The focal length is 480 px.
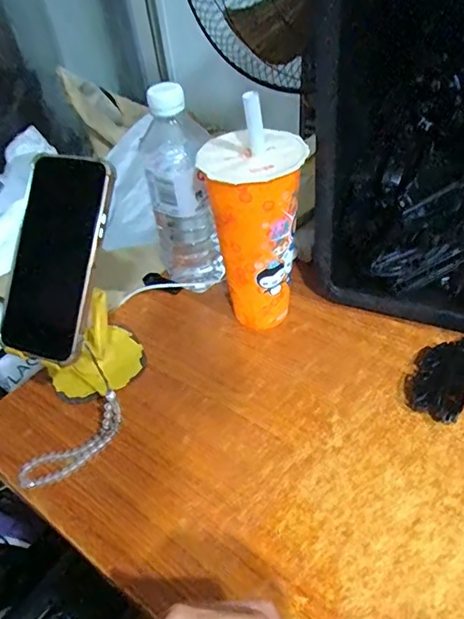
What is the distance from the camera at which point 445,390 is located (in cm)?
40.1

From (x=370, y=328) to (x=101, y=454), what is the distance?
0.912 ft

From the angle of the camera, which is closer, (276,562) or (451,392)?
(276,562)

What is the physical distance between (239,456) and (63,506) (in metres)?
0.143

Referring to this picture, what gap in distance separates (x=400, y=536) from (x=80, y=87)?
117.0 cm

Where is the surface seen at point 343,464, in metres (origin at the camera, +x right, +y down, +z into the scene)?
(0.088, 0.121, 0.378)

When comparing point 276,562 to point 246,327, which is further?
point 246,327

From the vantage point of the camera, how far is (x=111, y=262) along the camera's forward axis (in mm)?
783

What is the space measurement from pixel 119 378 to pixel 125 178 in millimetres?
715

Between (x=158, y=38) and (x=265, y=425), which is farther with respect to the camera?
(x=158, y=38)

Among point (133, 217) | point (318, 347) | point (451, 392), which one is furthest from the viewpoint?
point (133, 217)

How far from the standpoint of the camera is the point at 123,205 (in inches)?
43.09

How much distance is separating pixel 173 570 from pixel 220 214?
0.273m

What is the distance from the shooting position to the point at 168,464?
0.394m

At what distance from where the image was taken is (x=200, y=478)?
382 mm

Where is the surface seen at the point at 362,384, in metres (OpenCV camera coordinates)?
(0.117, 0.067, 0.432)

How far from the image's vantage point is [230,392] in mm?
436

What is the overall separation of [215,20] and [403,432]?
1.934 ft

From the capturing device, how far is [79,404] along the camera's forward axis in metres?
0.444

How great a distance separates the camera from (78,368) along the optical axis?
0.470 meters

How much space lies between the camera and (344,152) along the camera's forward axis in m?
0.408

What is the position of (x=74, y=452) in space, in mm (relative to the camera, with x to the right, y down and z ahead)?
(-132, 120, 403)

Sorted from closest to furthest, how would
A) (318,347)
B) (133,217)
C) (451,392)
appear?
(451,392) < (318,347) < (133,217)
